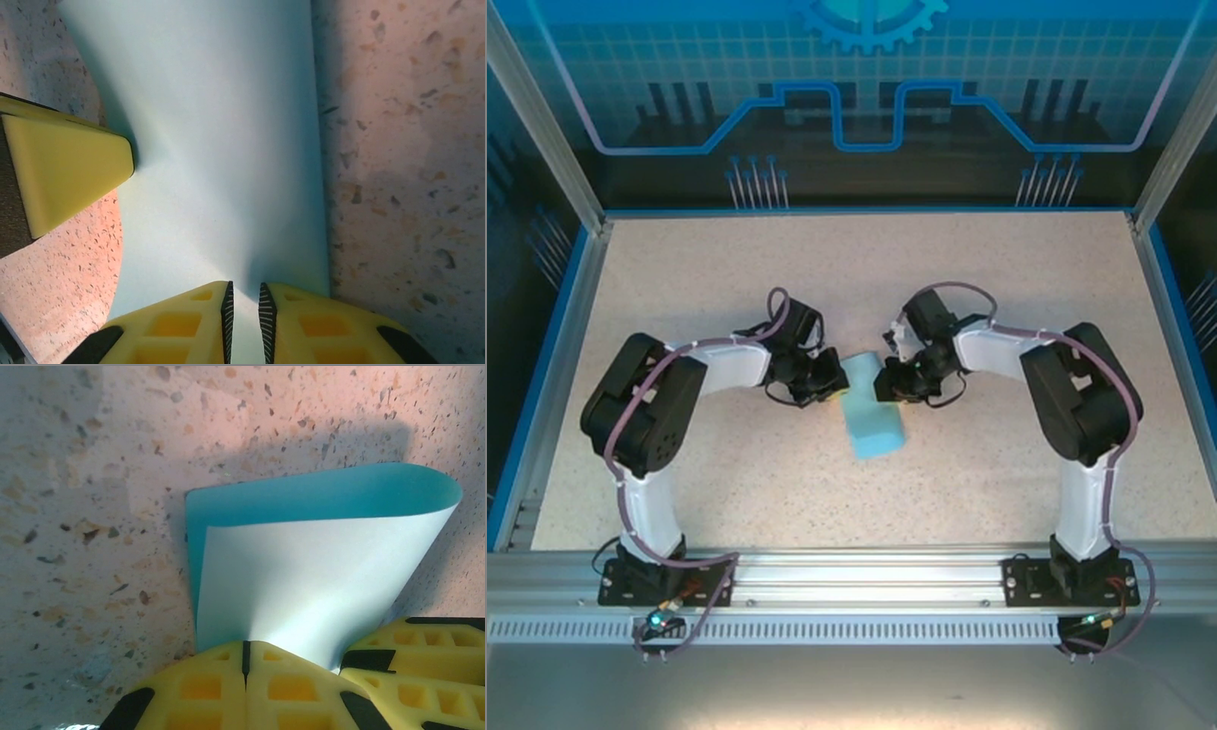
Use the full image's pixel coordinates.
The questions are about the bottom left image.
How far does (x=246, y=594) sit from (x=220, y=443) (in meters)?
0.040

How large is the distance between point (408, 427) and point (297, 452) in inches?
2.14

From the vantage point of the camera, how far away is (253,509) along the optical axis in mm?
71

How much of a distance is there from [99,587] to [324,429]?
0.068 metres

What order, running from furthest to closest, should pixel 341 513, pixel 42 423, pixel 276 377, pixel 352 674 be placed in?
pixel 352 674 > pixel 341 513 > pixel 276 377 > pixel 42 423

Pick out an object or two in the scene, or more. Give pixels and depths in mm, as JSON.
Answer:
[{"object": "paper", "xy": [318, 571], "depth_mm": 92}]

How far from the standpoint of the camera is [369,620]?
0.434 ft

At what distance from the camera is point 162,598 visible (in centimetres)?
6.9

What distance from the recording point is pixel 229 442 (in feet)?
0.211

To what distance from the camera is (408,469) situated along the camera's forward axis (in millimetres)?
101

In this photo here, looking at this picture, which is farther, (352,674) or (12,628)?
(352,674)

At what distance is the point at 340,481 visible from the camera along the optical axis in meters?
0.087

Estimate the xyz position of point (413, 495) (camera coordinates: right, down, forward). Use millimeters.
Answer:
(58, -18, 99)

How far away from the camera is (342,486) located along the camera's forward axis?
8.6 cm

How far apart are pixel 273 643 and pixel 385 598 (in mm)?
59

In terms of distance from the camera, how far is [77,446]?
48 millimetres

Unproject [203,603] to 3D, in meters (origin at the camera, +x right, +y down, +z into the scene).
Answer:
(-0.010, 0.014, 0.076)

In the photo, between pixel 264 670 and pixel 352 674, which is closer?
pixel 264 670
